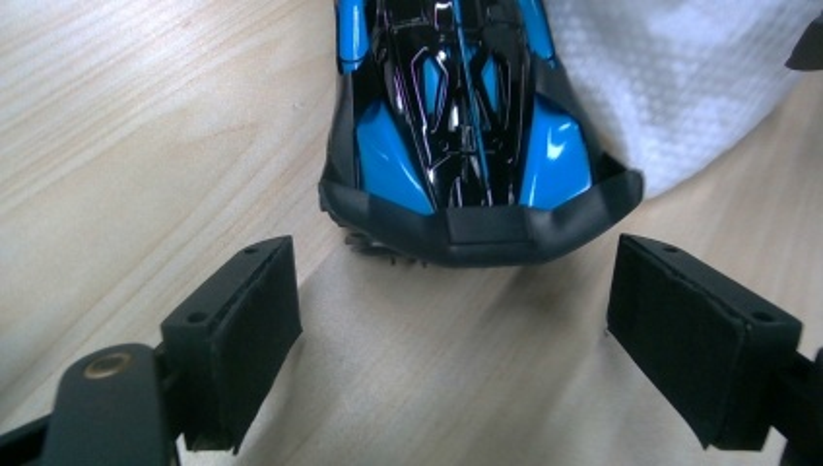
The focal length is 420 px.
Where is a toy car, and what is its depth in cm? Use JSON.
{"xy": [472, 179], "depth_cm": 8.2}
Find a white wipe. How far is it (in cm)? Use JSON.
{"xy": [682, 78], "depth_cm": 11.2}
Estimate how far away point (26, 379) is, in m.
0.097
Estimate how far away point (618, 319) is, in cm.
8.8
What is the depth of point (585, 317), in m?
0.110
